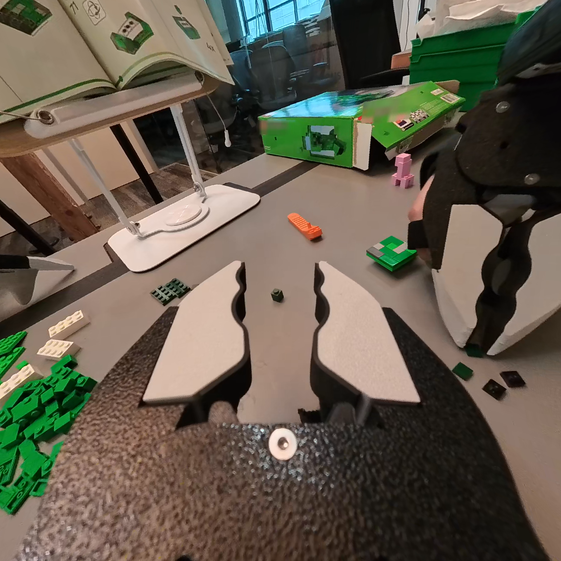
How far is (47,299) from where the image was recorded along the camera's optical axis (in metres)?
0.303

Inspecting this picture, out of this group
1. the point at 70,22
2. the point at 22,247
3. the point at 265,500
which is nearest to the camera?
the point at 265,500

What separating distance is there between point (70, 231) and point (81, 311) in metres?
2.256

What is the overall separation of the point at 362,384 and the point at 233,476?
0.039 metres

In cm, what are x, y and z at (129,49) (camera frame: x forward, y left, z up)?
(23.3, 14.9, 22.9)

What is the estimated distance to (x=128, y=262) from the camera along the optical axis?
32.3 cm

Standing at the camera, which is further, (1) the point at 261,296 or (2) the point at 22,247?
(2) the point at 22,247

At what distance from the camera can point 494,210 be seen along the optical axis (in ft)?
0.498

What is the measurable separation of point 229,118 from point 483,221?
3.048 meters

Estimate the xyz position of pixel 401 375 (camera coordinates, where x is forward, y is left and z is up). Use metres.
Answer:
(0.068, -0.035, -0.027)

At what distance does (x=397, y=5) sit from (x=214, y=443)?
428.3 centimetres

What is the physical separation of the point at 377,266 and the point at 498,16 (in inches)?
20.73

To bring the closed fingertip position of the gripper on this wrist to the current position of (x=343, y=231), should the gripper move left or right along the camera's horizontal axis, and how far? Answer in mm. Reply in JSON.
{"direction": "right", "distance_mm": 76}

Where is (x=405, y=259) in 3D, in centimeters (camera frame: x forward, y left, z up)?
(21.1, -11.2, 1.9)

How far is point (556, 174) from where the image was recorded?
121mm

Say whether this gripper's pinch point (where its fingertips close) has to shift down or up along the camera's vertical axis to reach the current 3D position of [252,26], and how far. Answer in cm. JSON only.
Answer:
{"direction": "up", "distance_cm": 465.4}

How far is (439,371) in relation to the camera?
6.9cm

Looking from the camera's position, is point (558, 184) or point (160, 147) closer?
point (558, 184)

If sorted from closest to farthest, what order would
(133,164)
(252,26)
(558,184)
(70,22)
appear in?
1. (558,184)
2. (70,22)
3. (133,164)
4. (252,26)

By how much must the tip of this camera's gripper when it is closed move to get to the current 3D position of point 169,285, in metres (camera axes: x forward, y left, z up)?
(0.125, 0.127, -0.015)

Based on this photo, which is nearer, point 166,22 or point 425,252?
point 425,252

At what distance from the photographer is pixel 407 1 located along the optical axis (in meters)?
2.614

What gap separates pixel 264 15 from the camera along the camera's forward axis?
13.635 feet

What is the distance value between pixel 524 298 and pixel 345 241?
0.526ft

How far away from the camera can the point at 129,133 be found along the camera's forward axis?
117.44 inches

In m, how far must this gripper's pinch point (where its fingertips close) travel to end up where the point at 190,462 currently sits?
0.109

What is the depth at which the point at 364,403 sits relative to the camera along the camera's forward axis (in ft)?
0.207
